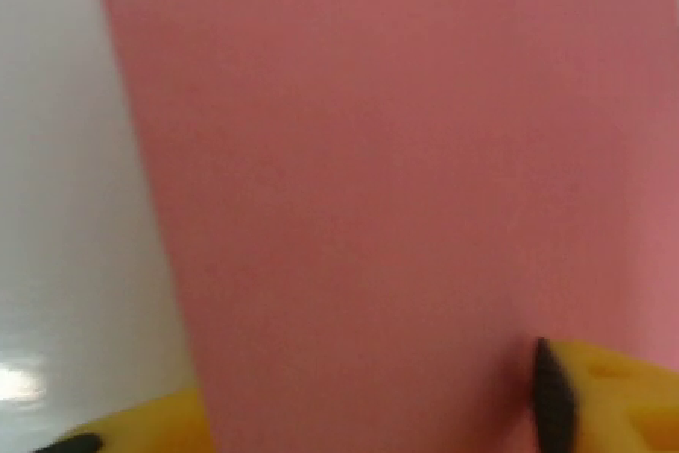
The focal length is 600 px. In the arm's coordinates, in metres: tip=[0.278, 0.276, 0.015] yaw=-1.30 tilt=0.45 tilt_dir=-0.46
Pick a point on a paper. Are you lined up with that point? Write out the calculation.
Paper: at (400, 161)
Spot straight below the gripper: (441, 372)
Offset right in the image ~ -0.005 m
Offset up in the image ~ 0.034 m
Image right, in the arm's axes = (cos(yaw), sin(yaw)) = (cos(-1.30), sin(-1.30)) = (0.267, -0.964)
Image up, in the arm's axes = (-sin(yaw), cos(yaw)) = (0.964, 0.267)
Move = offset right * image right + offset up * image up = -0.005 * (0.267, -0.964) + 0.034 * (0.964, 0.267) = (0.031, 0.014) m
Goal = tip + move = (0.278, 0.276) + (0.031, 0.014) = (0.309, 0.290) m
Length of the move = sqrt(0.031**2 + 0.014**2) = 0.034 m
Lined up (within 0.02 m)? 0.034 >= 0.02, so no
